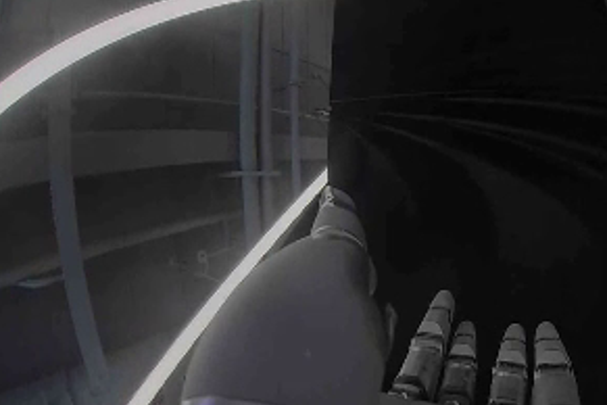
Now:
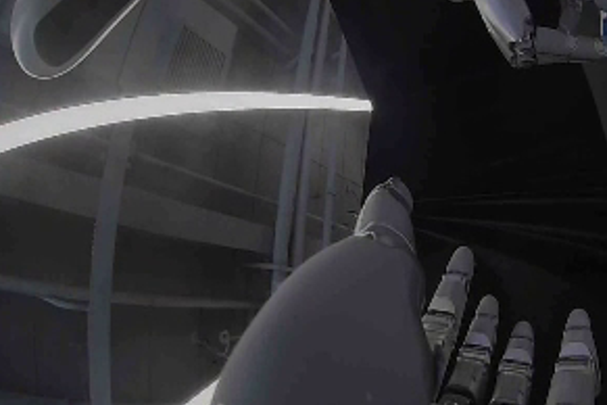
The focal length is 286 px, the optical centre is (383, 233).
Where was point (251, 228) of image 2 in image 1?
[214, 137]
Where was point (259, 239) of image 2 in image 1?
[224, 146]
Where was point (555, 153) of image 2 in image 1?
[546, 49]
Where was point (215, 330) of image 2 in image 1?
[193, 251]
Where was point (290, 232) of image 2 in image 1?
[256, 132]
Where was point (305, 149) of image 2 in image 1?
[263, 39]
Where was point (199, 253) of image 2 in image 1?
[163, 177]
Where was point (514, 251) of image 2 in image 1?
[498, 156]
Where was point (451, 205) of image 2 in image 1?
[429, 99]
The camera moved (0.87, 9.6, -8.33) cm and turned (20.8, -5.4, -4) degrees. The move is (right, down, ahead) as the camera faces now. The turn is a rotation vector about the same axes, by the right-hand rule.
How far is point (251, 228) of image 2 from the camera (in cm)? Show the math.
Match in image 1: (214, 137)
Lens distortion: too large to triangulate
Depth by eye ≈ 216.6 cm
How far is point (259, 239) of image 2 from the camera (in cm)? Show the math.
Match in image 1: (224, 146)
Lens distortion: too large to triangulate
Depth by eye ≈ 221.7 cm
